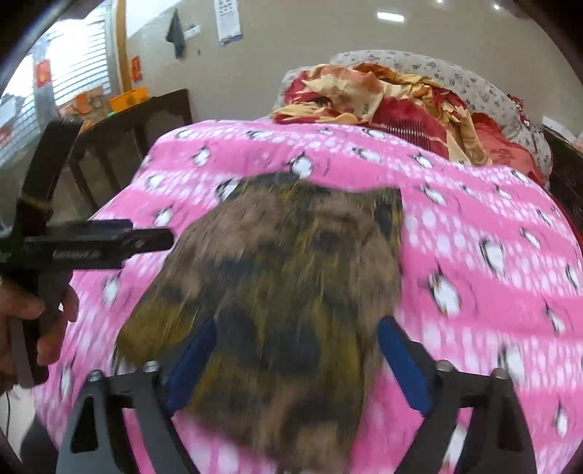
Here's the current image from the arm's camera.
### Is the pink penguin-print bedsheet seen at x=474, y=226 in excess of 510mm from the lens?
nope

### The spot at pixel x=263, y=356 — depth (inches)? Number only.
5.3

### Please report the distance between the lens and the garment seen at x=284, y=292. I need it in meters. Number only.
0.162

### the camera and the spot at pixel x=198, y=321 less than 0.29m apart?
yep

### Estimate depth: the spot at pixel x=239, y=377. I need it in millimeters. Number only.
126

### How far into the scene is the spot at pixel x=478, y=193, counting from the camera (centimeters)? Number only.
27.8

